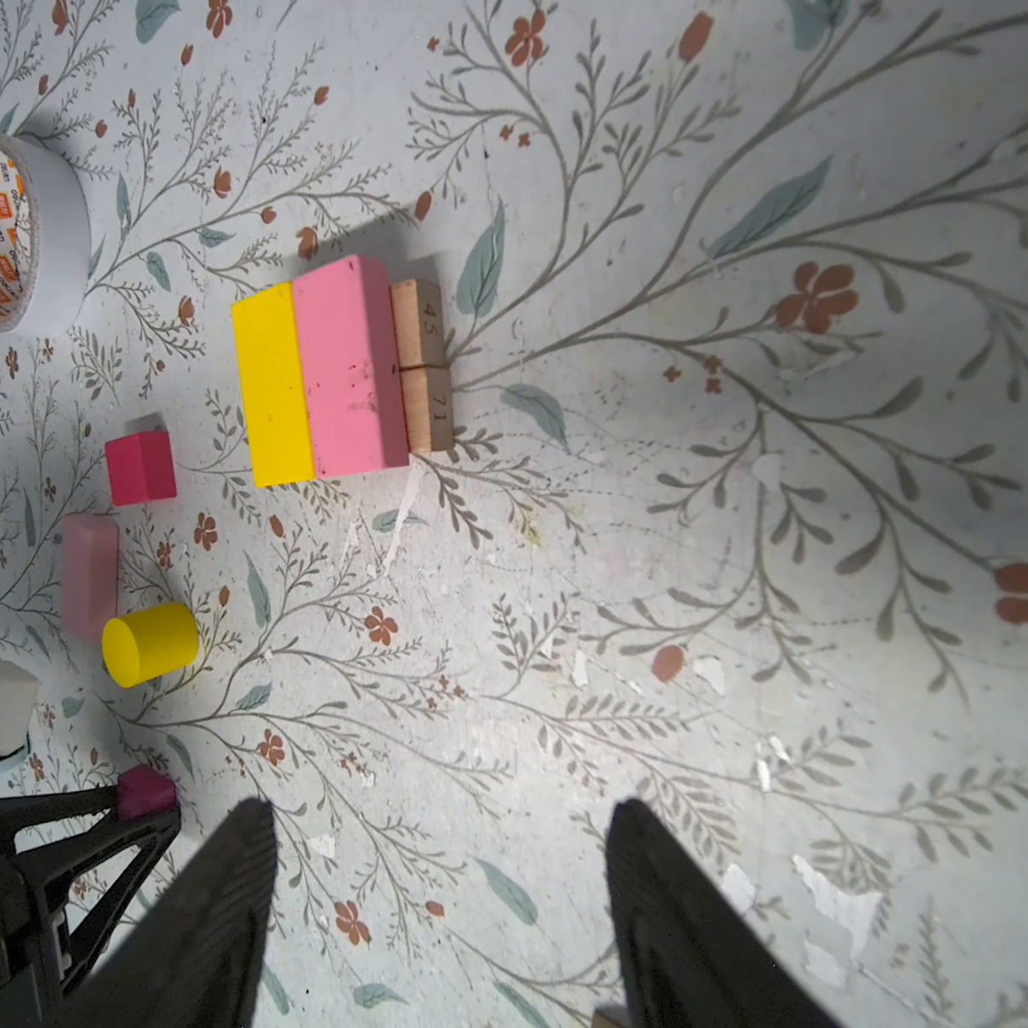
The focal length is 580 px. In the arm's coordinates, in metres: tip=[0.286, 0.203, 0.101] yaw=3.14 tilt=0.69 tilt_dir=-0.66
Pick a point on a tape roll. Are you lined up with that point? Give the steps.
Tape roll: at (46, 265)
Going straight down, the gripper lands at: (606, 662)
Error right in the image: about -0.268 m
Error up in the image: about 0.145 m
Image right, in the arm's axes = (cos(yaw), sin(yaw)) = (cos(3.14), sin(3.14)) = (-1.000, 0.002)
Image up, in the arm's axes = (-sin(yaw), cos(yaw)) = (-0.002, -1.000)
Move = error right * image right + error up * image up = -0.268 * (-1.000, 0.002) + 0.145 * (-0.002, -1.000) = (0.268, -0.146) m
New position = tip + move = (0.286, 0.203) + (0.268, -0.146) = (0.554, 0.057) m
Length of the move = sqrt(0.268^2 + (-0.146)^2) = 0.305 m
Lined up (within 0.02 m)? 0.305 >= 0.02, so no
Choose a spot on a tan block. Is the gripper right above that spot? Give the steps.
Tan block: at (429, 415)
Going straight down, the gripper lands at: (606, 662)
Error right in the image: about -0.052 m
Error up in the image: about 0.069 m
Image right, in the arm's axes = (cos(yaw), sin(yaw)) = (cos(3.14), sin(3.14)) = (-1.000, 0.002)
Image up, in the arm's axes = (-sin(yaw), cos(yaw)) = (-0.002, -1.000)
Move = error right * image right + error up * image up = -0.052 * (-1.000, 0.002) + 0.069 * (-0.002, -1.000) = (0.052, -0.069) m
New position = tip + move = (0.286, 0.203) + (0.052, -0.069) = (0.338, 0.134) m
Length of the move = sqrt(0.052^2 + (-0.069)^2) = 0.086 m
Lined up (within 0.02 m)? 0.086 >= 0.02, so no
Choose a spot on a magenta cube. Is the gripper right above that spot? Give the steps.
Magenta cube: at (138, 455)
Going straight down, the gripper lands at: (606, 662)
Error right in the image: about -0.210 m
Error up in the image: about 0.058 m
Image right, in the arm's axes = (cos(yaw), sin(yaw)) = (cos(3.14), sin(3.14)) = (-1.000, 0.002)
Image up, in the arm's axes = (-sin(yaw), cos(yaw)) = (-0.002, -1.000)
Move = error right * image right + error up * image up = -0.210 * (-1.000, 0.002) + 0.058 * (-0.002, -1.000) = (0.210, -0.058) m
New position = tip + move = (0.286, 0.203) + (0.210, -0.058) = (0.496, 0.145) m
Length of the move = sqrt(0.210^2 + (-0.058)^2) = 0.218 m
Lined up (within 0.02 m)? 0.218 >= 0.02, so no
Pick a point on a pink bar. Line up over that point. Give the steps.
Pink bar: at (343, 297)
Going straight down, the gripper lands at: (606, 662)
Error right in the image: about -0.071 m
Error up in the image: about 0.102 m
Image right, in the arm's axes = (cos(yaw), sin(yaw)) = (cos(3.14), sin(3.14)) = (-1.000, 0.002)
Image up, in the arm's axes = (-sin(yaw), cos(yaw)) = (-0.002, -1.000)
Move = error right * image right + error up * image up = -0.071 * (-1.000, 0.002) + 0.102 * (-0.002, -1.000) = (0.071, -0.102) m
New position = tip + move = (0.286, 0.203) + (0.071, -0.102) = (0.357, 0.101) m
Length of the move = sqrt(0.071^2 + (-0.102)^2) = 0.124 m
Already lined up (within 0.02 m)? 0.124 >= 0.02, so no
